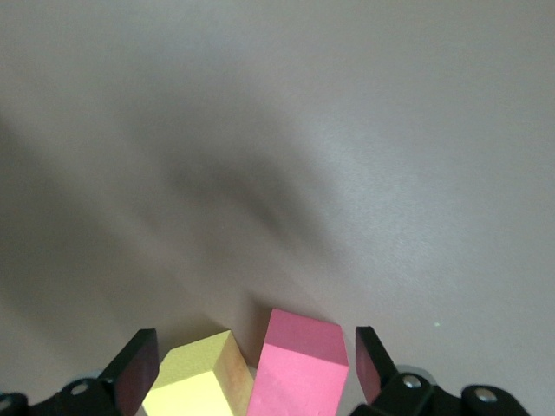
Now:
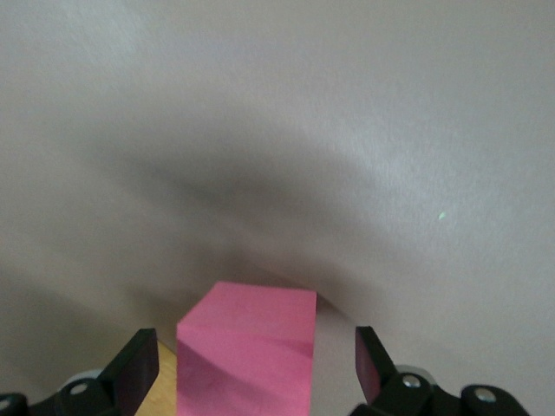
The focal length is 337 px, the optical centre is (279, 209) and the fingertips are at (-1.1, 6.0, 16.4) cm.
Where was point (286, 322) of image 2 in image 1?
[328, 349]
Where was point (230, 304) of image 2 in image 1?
[289, 331]
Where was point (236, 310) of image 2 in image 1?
[294, 336]
